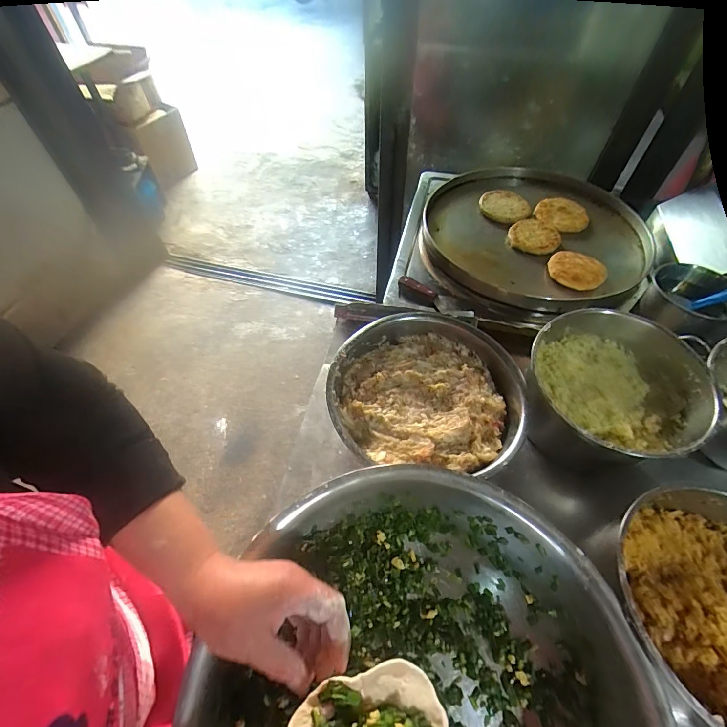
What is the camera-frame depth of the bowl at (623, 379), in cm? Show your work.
Edge pixels: (526, 394), (718, 394)
Actual span parallel to the image plane ≈ 26.2 cm
Apparent span = 718 - 526 = 192 px
Focal length ≈ 360 px
Distance = focal length × actual span / apparent span = 360 × 26.2 / 192 = 49.1 cm
